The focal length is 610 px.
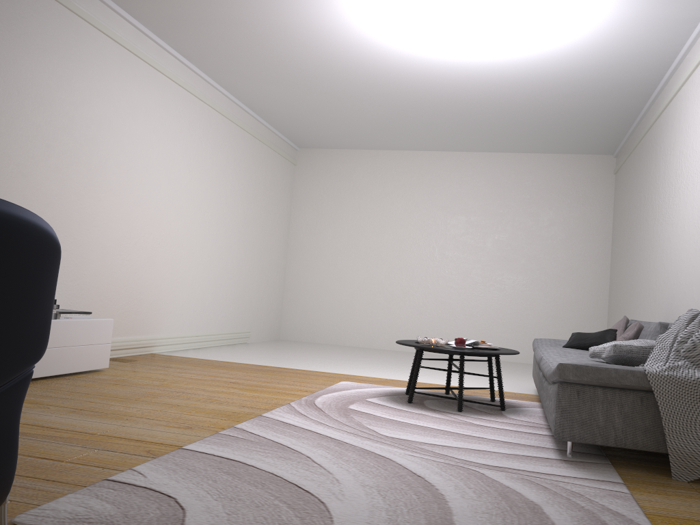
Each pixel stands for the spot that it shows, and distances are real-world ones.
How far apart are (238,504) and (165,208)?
16.3 ft

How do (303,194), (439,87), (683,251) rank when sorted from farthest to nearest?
(303,194), (439,87), (683,251)

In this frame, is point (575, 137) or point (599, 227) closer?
point (575, 137)

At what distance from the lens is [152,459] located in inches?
99.9

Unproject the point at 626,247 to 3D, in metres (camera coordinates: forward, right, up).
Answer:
(7.78, 3.24, 0.20)

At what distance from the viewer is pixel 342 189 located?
9968 mm

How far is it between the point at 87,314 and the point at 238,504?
320 cm

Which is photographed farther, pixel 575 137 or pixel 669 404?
pixel 575 137

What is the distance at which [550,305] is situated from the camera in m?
9.11

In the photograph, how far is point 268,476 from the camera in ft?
7.81

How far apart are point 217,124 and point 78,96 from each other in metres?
2.46

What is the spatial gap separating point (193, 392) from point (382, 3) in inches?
135

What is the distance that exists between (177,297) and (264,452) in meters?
4.47

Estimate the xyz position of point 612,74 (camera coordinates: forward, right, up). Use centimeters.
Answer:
(613, 241, 190)

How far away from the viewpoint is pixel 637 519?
2.22 m

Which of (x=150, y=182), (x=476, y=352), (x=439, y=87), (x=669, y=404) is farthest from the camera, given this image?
(x=439, y=87)

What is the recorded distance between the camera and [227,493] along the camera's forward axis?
7.06 feet

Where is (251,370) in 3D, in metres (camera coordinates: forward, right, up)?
(5.63, -1.14, -1.00)

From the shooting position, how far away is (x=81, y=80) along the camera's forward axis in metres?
5.14

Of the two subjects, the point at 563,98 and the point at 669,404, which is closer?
the point at 669,404

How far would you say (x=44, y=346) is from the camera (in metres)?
0.73

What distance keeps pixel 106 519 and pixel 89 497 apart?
0.73 feet

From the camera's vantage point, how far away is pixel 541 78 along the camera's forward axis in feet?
20.9
